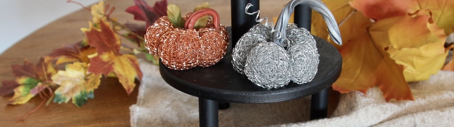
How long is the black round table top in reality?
around 18 centimetres
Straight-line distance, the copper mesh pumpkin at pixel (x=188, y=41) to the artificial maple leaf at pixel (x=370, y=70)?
around 27 centimetres
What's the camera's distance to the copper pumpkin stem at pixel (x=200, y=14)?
around 77 centimetres
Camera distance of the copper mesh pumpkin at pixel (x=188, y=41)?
around 76 centimetres
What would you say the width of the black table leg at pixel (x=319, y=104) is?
around 2 centimetres
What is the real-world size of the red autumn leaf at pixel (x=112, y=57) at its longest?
around 10 centimetres
